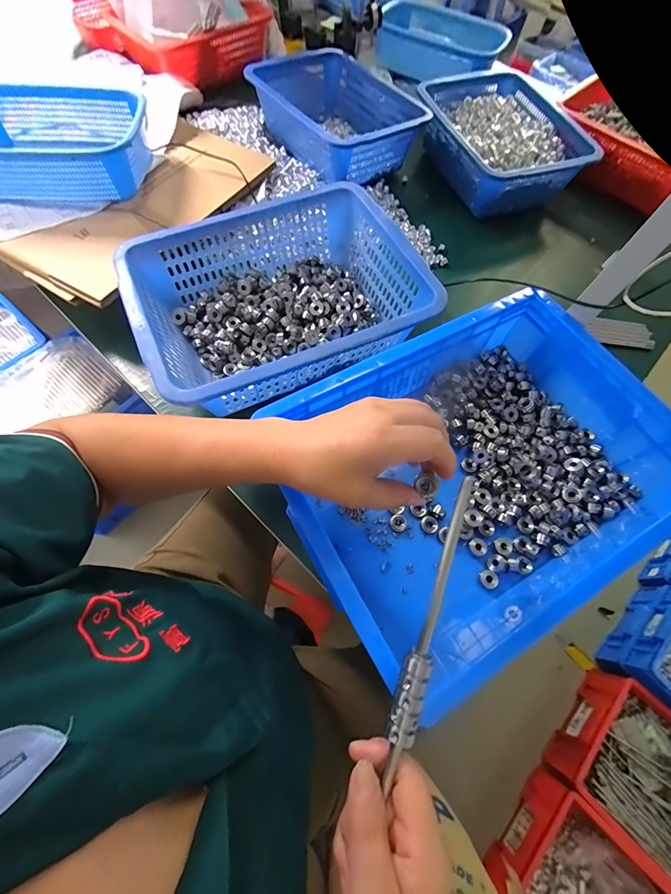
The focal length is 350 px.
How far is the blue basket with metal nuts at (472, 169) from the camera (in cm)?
66.5
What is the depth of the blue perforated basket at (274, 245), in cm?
46.4
